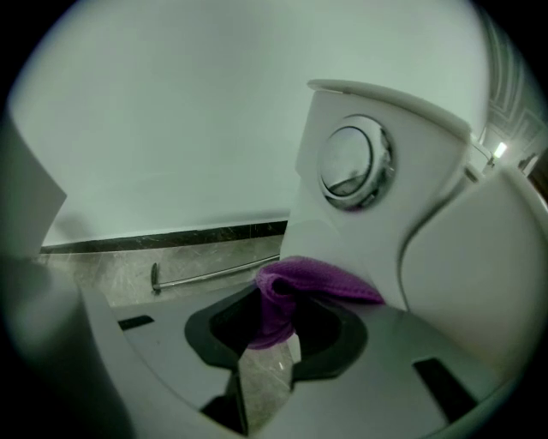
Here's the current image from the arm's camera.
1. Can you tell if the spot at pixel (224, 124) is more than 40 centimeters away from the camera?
No.
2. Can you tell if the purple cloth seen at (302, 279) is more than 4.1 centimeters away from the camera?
Yes.
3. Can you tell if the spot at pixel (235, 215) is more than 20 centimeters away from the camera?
Yes.
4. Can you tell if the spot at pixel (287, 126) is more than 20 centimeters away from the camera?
Yes.
